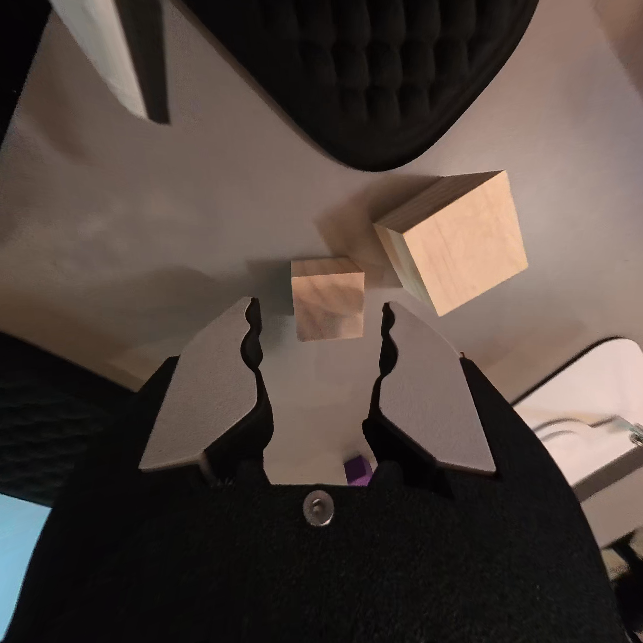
* **estimated 3D distance, the spot at (46,100) to the spot at (486,90):** 0.221 meters
* **estimated depth of the spot at (390,78):** 0.124 meters
* **viewer distance to the spot at (486,90):** 0.145 meters
